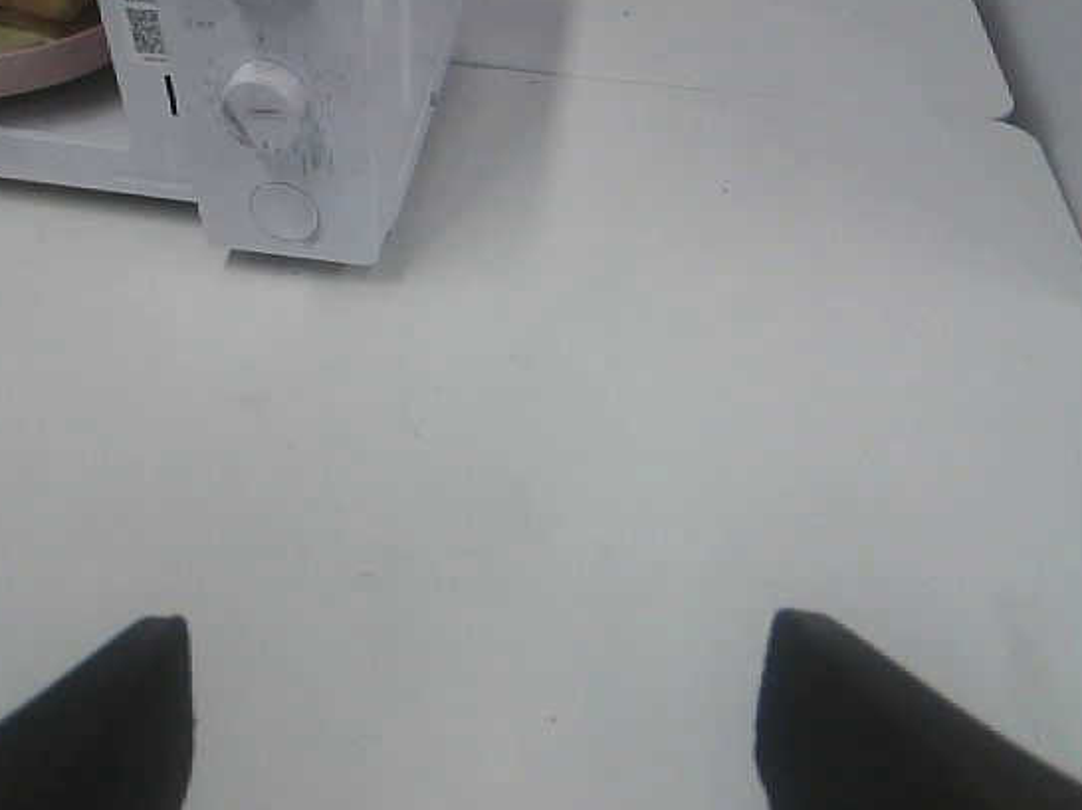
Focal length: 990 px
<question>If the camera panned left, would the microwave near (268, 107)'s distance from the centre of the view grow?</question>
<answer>no</answer>
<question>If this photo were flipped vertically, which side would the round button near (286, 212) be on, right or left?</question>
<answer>left</answer>
